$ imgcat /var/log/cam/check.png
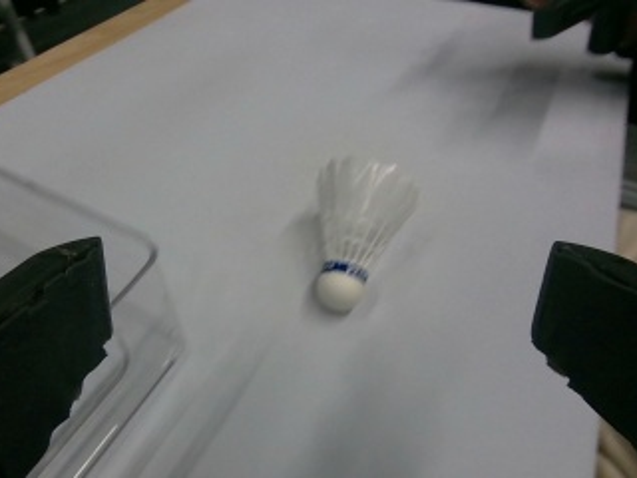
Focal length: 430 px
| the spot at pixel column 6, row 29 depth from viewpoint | 156.7cm |
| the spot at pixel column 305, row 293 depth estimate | 25.3cm |
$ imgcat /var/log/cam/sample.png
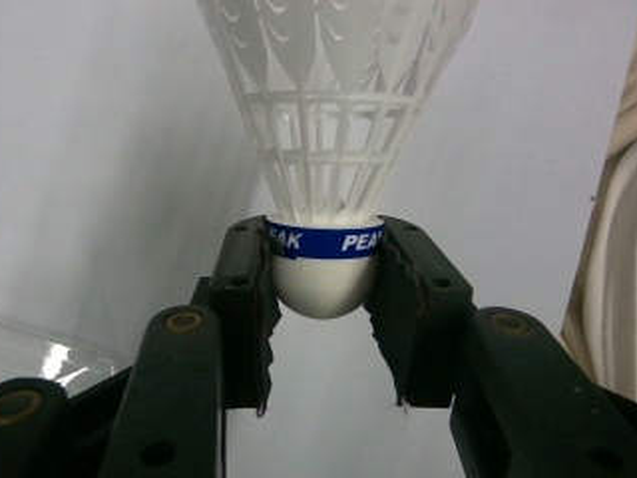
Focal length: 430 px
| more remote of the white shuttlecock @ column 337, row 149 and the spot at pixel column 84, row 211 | the spot at pixel column 84, row 211 |
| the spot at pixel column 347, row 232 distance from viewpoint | 9.3cm |
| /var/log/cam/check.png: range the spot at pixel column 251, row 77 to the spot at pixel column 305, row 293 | 26.0cm |
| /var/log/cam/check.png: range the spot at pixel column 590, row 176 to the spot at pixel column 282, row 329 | 26.0cm |
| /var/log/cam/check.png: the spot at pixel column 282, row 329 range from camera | 23.6cm |
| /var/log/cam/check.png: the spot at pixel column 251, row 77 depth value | 41.9cm |
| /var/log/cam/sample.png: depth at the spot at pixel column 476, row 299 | 21.3cm |
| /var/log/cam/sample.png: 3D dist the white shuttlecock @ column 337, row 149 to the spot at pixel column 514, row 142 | 16.5cm |
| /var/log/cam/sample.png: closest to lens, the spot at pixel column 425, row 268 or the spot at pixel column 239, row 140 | the spot at pixel column 425, row 268 |
